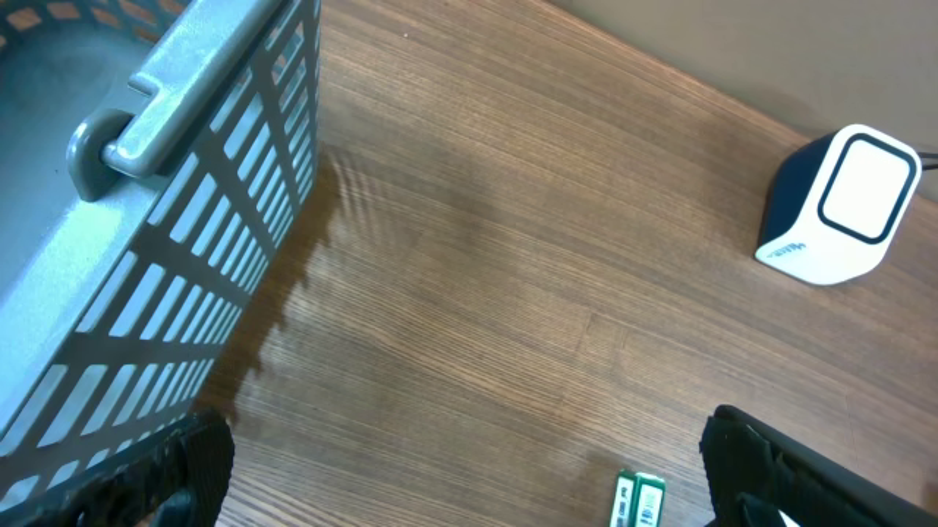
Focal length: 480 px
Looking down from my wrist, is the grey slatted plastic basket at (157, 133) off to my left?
Yes.

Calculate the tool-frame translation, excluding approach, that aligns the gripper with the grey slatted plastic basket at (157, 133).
Left: 2.7 inches, up: 2.1 inches.

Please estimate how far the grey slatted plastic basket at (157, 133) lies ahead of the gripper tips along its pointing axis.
1.4 inches.

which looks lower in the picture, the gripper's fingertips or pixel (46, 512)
Pixel (46, 512).

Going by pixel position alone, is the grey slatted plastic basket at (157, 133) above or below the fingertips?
Above.

